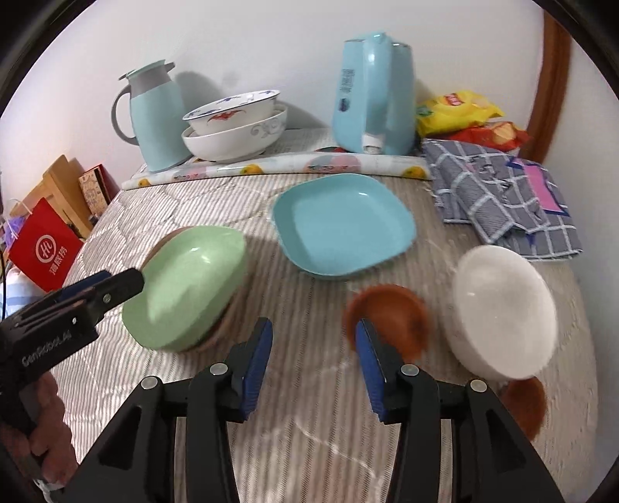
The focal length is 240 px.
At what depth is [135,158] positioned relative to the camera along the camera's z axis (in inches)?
20.34

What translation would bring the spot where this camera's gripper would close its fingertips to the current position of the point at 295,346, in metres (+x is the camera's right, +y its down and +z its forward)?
(-0.018, 0.037, 0.072)

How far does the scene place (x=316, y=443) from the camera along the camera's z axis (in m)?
0.150

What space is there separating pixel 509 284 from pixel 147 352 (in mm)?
384

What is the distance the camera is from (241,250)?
0.710 ft

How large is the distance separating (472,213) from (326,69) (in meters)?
0.383

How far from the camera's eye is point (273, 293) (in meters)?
0.233

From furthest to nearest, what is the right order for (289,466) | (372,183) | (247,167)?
(247,167), (372,183), (289,466)

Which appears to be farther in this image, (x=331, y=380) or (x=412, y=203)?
(x=412, y=203)

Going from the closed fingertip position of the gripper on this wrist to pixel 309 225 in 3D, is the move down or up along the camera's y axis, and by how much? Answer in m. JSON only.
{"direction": "up", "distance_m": 0.081}

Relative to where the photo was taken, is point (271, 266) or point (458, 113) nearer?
point (271, 266)

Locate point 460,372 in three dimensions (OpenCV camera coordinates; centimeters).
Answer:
(13.3, 9.9, 17.1)

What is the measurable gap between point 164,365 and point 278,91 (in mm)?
442

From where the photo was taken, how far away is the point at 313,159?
0.325m

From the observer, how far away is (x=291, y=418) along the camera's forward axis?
0.164m

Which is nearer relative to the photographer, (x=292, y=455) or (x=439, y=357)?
(x=292, y=455)

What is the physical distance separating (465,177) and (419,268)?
0.129 metres

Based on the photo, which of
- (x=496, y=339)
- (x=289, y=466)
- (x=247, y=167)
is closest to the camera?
(x=289, y=466)

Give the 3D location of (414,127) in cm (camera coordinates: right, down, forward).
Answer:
(16.7, -22.8, 32.5)

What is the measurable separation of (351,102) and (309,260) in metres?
0.252

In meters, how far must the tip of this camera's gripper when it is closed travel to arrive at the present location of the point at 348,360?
0.081

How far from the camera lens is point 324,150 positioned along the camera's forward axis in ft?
1.275

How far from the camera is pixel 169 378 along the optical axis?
0.182 meters

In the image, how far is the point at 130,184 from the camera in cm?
38.2

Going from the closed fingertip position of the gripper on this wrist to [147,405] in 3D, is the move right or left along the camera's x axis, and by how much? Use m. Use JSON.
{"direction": "left", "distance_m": 0.054}

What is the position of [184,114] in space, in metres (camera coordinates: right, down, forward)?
(-0.269, -0.308, 0.367)

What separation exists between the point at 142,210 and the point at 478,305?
522mm
